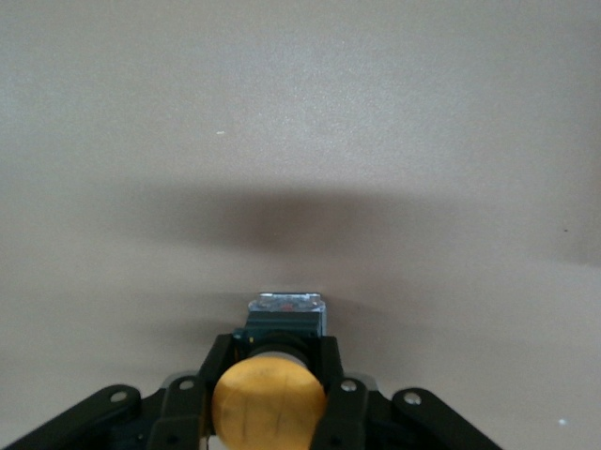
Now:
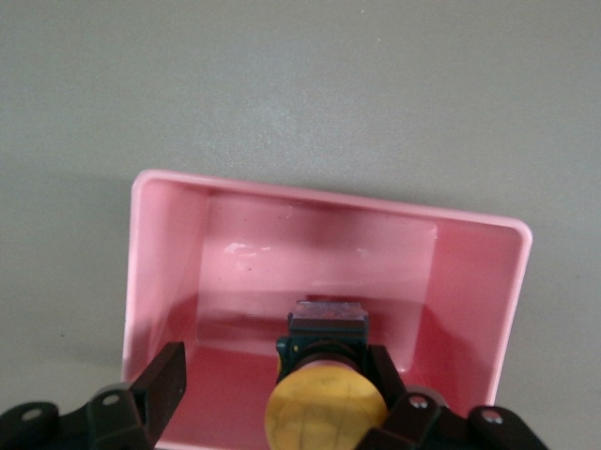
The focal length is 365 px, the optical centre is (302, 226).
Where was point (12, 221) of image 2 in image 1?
[538, 84]
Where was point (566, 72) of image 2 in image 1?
out of view
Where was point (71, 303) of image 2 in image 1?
[588, 187]
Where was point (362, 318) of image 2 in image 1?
moved
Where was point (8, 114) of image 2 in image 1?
out of view
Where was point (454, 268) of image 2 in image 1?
out of view
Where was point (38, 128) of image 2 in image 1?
out of view
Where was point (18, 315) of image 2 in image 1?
[520, 201]
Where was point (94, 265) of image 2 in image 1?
out of view
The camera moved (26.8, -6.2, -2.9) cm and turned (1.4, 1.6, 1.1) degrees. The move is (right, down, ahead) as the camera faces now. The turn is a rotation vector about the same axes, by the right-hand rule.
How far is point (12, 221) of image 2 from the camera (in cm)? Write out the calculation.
Same point in image 1: (538, 84)
Lens distortion: small
Corrected for the turn = (538, 84) rotated by (-1.4, -1.6, -1.1) degrees = (519, 92)
Shift in x = 519 - 12 = 507 px
Pixels from centre = 519 - 302 = 217 px
Depth = (focal length * move right - pixels from centre * move ahead) / shift = (365 * 26.8 - 217 * (-2.9)) / 507 = (9782 - (-629.3)) / 507 = 10411.3 / 507 = 20.5 cm
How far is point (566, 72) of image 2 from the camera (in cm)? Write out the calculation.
Same point in image 1: out of view, so can't triangulate
Estimated depth ≈ 18.9 cm
